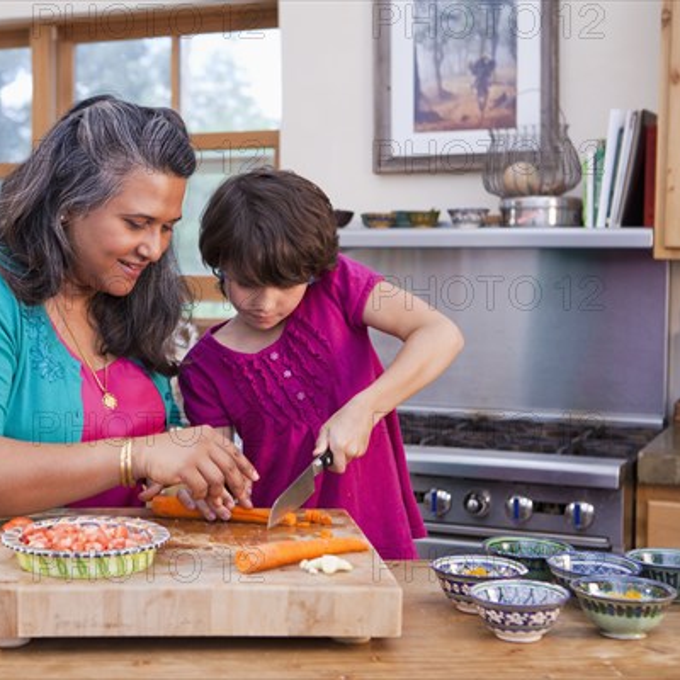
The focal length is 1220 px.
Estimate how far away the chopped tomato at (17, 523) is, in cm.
166.2
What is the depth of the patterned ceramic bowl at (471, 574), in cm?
161.3
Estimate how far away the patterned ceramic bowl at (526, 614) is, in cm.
147.6
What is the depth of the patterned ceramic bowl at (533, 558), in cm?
172.9
